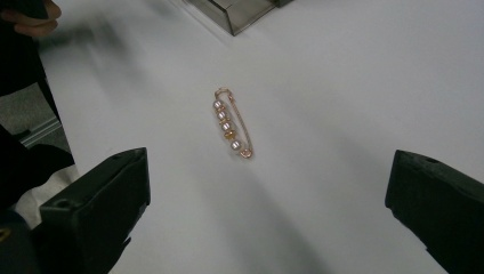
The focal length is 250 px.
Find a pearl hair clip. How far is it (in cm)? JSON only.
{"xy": [245, 152], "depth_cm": 19.6}
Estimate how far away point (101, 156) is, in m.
0.219
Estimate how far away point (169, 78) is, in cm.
25.4
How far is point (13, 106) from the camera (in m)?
1.309
